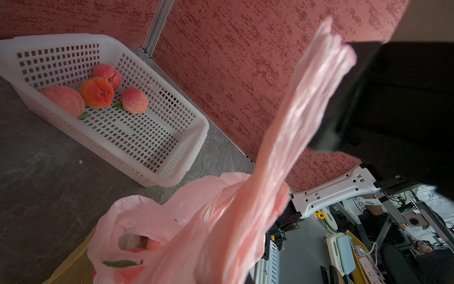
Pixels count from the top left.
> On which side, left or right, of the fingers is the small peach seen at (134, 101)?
Left
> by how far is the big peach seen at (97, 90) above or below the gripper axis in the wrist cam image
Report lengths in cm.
2.1 centimetres up
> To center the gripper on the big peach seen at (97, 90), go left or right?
Left
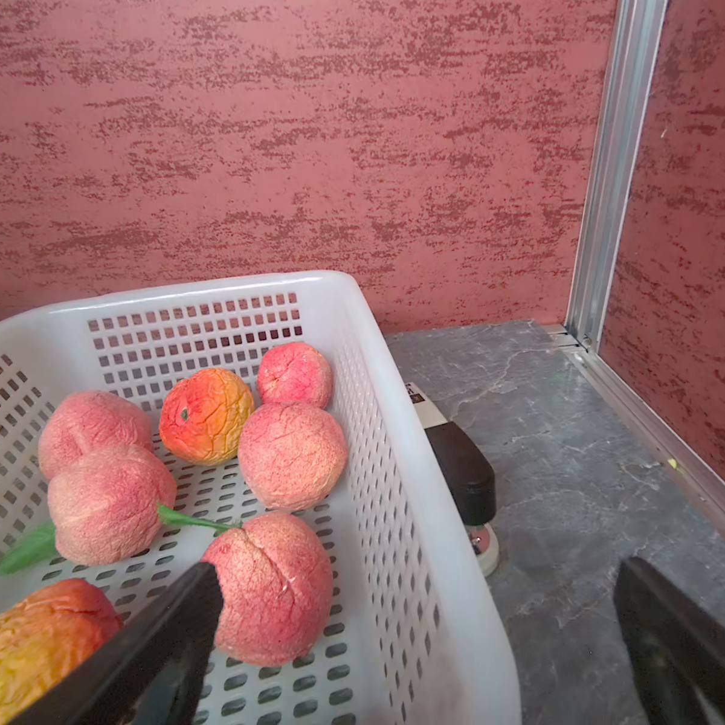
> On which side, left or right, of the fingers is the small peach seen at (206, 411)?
Left
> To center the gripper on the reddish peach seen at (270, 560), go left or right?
Left
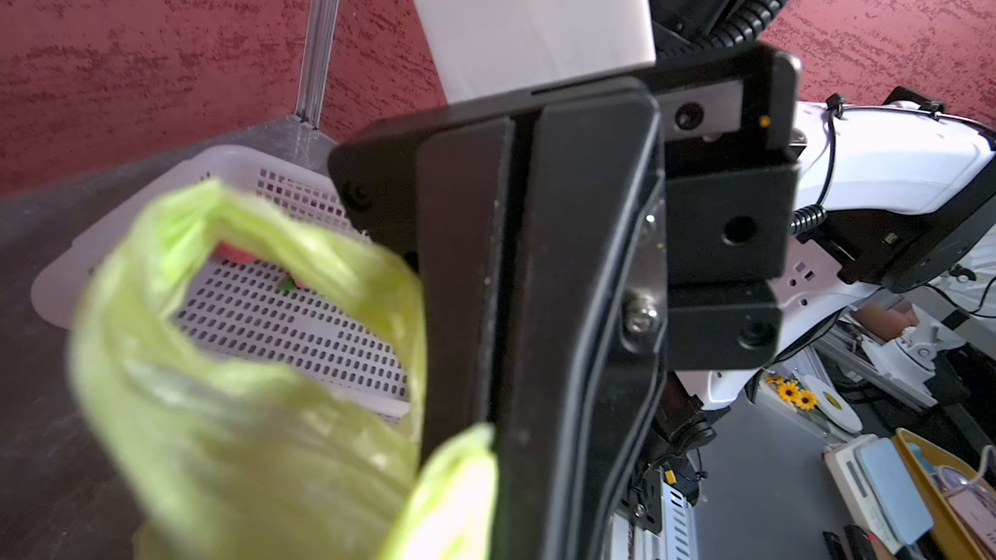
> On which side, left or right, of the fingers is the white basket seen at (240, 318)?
Left
